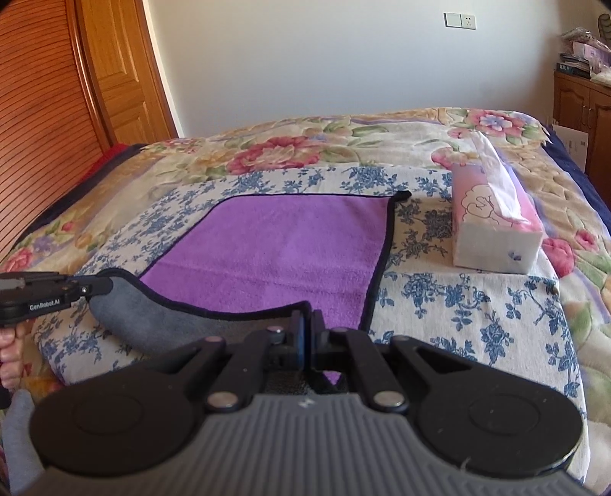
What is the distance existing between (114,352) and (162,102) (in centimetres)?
198.3

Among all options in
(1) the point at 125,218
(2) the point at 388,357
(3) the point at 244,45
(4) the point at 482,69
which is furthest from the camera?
(3) the point at 244,45

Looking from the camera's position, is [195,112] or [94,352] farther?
[195,112]

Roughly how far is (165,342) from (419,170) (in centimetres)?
42.7

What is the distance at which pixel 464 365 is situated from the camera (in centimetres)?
6.4

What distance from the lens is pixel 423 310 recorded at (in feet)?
0.73

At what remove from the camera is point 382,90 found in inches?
52.94

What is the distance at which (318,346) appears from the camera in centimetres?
9.4

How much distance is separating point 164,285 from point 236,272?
0.309 feet

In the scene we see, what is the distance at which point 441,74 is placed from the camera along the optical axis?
46.17 inches

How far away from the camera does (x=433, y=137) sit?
23.86 inches

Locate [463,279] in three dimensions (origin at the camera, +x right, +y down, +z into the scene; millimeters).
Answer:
(142, 26, 230)

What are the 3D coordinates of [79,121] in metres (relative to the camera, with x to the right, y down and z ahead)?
(-0.836, -0.473, 0.703)

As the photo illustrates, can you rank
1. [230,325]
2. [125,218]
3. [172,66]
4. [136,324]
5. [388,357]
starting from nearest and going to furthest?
[388,357], [230,325], [136,324], [125,218], [172,66]

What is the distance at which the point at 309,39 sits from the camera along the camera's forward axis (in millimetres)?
1250

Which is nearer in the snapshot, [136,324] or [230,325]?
[230,325]

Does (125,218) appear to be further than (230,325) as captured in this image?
Yes

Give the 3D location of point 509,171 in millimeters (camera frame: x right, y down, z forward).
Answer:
(252, -99, 277)

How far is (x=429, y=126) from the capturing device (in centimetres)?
65.3

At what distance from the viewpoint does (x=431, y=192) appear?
0.38 m

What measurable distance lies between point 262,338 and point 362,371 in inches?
1.41

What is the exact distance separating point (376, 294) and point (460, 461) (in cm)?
20.6

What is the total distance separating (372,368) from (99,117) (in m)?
1.20
